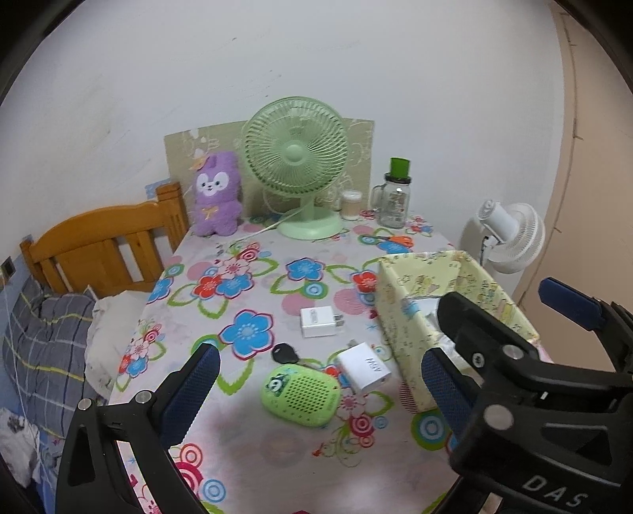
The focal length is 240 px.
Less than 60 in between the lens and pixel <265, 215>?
Yes.
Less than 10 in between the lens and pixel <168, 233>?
No.
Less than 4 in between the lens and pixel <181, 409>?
Yes.
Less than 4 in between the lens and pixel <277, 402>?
No.
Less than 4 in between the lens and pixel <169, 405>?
Yes.
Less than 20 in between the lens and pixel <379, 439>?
Yes.
